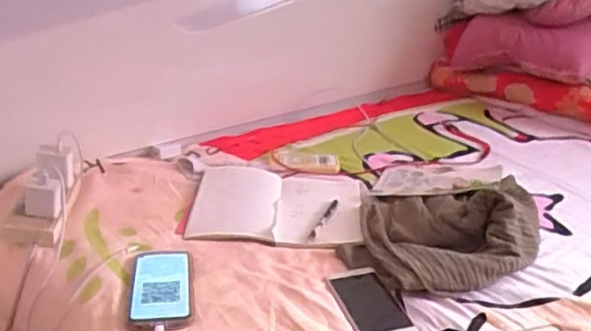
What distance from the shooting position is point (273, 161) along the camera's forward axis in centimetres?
112.6

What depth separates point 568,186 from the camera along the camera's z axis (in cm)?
107.7

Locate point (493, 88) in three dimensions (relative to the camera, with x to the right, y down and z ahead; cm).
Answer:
(46.3, -18.1, 144.0)

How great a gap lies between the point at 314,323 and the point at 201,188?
358mm

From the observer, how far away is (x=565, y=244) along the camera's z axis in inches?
36.02

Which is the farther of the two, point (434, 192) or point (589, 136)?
point (589, 136)

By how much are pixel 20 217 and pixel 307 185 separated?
0.455 metres

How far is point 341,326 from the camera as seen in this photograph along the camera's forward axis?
0.747 metres

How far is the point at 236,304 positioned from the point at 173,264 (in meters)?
0.115

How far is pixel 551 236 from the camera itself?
932mm

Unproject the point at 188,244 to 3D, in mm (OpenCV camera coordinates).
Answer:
(-155, 114, 890)

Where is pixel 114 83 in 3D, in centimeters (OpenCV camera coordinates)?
(-33.8, -15.4, 114.6)

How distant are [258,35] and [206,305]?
0.685 metres

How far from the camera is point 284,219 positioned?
94.4 cm

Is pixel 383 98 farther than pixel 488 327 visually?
Yes

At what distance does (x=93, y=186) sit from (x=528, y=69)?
928 millimetres

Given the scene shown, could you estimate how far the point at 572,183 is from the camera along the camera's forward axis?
3.560ft

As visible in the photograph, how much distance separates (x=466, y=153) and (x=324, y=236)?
0.415m

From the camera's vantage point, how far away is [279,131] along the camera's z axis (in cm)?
125.9

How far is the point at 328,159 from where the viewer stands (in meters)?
1.133

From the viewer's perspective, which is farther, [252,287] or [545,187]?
[545,187]

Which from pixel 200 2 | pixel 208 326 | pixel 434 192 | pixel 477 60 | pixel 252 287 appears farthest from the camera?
pixel 477 60

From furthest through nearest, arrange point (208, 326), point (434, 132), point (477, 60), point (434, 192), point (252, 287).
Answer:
point (477, 60)
point (434, 132)
point (434, 192)
point (252, 287)
point (208, 326)
